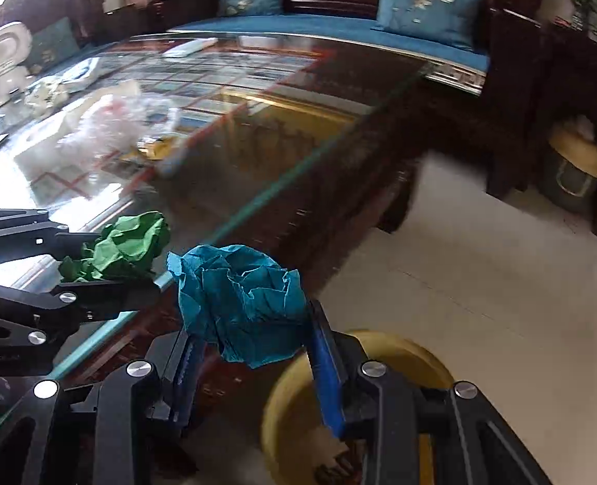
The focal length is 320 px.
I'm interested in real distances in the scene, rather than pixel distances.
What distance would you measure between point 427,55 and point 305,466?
1248mm

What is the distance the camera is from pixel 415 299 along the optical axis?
0.799 meters

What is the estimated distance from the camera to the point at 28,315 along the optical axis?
0.304 feet

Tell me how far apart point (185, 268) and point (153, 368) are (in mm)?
44

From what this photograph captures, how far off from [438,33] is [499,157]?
2.048ft

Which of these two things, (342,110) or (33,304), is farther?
(342,110)

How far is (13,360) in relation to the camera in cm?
7.4

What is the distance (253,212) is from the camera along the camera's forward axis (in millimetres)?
271

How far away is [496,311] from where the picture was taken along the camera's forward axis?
76.2 centimetres

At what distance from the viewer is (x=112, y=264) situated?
0.449 ft

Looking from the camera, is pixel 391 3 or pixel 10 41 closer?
pixel 10 41

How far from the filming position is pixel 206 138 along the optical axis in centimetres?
35.9

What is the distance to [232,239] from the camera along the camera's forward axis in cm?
26.0

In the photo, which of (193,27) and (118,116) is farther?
(193,27)

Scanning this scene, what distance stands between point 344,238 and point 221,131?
0.256 metres

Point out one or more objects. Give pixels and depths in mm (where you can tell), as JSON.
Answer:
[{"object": "yellow bin", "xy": [306, 435], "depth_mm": 540}, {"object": "glass-topped table", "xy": [304, 99]}, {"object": "blue-cushioned wooden sofa", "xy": [357, 27], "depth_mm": 1244}]

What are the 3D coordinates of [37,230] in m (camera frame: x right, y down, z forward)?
(-0.147, -0.006, 0.136)

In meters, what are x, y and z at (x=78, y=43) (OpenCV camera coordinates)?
(-1.535, -1.456, 1.546)
